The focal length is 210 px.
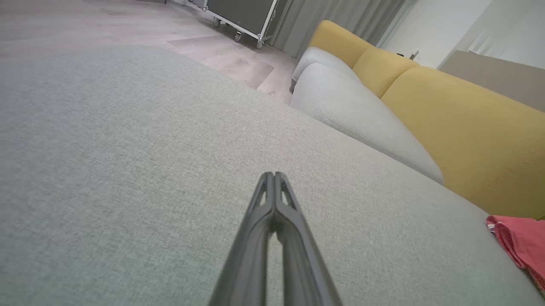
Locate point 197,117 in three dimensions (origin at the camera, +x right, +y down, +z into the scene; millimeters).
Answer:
(-91, -55, 252)

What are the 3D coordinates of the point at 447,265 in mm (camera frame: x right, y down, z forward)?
(211, 126, 242)

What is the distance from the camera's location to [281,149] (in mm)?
273

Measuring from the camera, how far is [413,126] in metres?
1.072

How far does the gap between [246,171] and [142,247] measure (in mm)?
112

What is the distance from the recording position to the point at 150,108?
22.9cm

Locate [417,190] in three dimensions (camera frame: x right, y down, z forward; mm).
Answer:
(260, 50, 367)

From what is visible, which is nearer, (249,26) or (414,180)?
(414,180)

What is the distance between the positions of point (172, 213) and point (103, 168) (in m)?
0.065

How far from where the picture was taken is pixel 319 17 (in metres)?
3.038

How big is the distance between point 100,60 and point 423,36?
2.657m

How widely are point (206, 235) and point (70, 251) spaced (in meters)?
0.078

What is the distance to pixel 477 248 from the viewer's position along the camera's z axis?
1.013 ft

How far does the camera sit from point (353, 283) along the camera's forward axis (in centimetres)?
17.7

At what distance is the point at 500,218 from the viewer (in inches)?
15.46

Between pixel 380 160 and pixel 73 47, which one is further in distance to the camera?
pixel 73 47

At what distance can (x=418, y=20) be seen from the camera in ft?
7.231

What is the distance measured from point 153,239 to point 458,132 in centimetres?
108.0

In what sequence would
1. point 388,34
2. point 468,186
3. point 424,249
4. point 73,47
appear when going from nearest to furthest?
point 424,249
point 468,186
point 73,47
point 388,34

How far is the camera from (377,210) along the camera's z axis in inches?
10.37

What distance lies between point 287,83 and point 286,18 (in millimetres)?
1801

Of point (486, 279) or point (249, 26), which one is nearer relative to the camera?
point (486, 279)

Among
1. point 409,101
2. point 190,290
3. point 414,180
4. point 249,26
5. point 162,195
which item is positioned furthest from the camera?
point 249,26
